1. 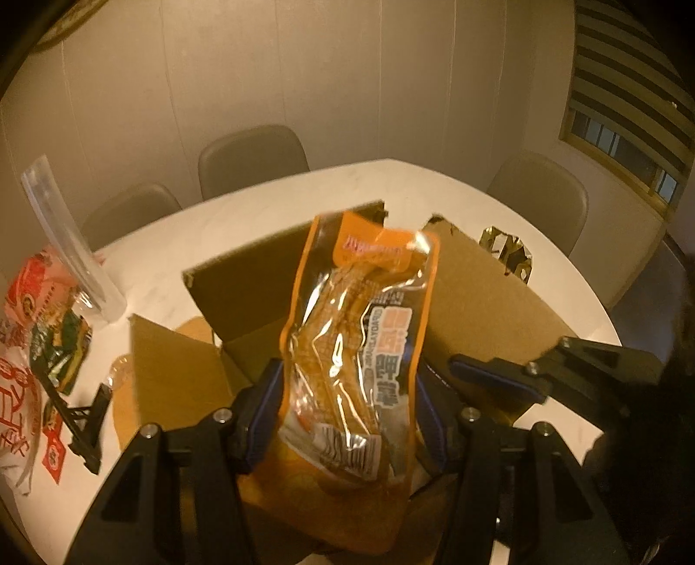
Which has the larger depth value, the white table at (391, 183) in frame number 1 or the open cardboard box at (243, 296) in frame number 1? The white table.
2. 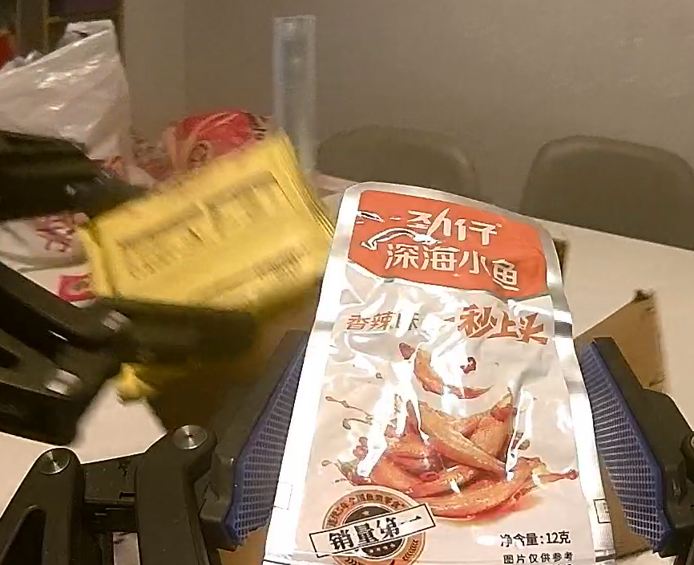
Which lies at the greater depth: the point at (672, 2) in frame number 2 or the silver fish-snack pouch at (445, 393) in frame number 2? The point at (672, 2) in frame number 2.
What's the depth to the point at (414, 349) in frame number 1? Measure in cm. 11.3 centimetres.
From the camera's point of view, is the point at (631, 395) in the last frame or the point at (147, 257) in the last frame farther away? The point at (147, 257) in the last frame.
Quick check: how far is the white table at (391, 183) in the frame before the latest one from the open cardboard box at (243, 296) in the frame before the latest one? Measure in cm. 52.4 centimetres.
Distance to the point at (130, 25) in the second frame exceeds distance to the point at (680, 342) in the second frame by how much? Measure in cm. 99.6 centimetres.
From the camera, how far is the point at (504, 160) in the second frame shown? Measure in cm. 113.9 centimetres.
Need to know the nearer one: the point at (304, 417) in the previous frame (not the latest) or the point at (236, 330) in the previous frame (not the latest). The point at (304, 417) in the previous frame (not the latest).
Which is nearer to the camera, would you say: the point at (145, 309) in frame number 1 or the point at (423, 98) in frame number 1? The point at (145, 309) in frame number 1.
